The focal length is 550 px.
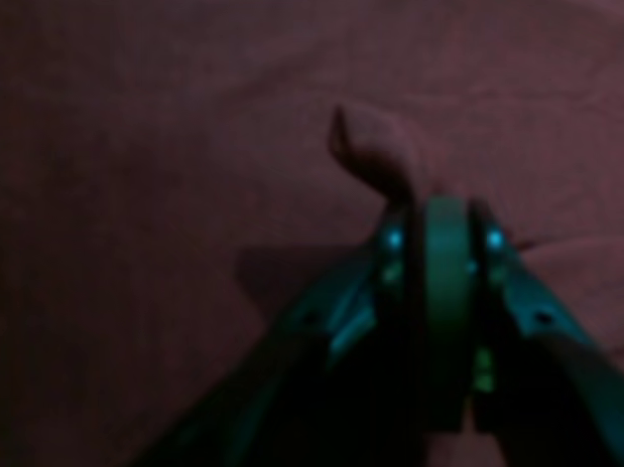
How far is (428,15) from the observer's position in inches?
8.03

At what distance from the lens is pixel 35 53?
165mm

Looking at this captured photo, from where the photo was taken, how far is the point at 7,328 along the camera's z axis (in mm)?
148

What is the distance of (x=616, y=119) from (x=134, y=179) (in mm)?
191

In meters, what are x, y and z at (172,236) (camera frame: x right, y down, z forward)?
(-0.036, 0.001, 0.162)

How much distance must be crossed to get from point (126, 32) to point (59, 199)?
0.05m

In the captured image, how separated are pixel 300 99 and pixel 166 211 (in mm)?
55

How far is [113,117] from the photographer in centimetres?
16.6

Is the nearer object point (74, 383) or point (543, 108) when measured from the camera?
point (74, 383)

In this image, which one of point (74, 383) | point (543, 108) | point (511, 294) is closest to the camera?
point (511, 294)

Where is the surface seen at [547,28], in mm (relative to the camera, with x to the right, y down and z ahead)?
(99, -87, 220)

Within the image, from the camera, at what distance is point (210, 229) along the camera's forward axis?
0.17 m

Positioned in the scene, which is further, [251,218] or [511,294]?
[251,218]

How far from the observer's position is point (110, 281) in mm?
155

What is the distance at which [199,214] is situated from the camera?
165 millimetres

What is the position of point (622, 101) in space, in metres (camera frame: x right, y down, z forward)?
(0.137, -0.060, 0.224)

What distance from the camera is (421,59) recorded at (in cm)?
19.9

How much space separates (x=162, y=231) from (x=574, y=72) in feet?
0.57

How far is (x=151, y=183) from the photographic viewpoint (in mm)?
164

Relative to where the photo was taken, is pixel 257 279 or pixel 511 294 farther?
pixel 257 279

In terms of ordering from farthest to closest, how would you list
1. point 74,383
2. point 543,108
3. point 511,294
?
point 543,108
point 74,383
point 511,294

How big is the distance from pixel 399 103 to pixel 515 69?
0.186ft

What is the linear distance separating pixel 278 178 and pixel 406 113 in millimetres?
53
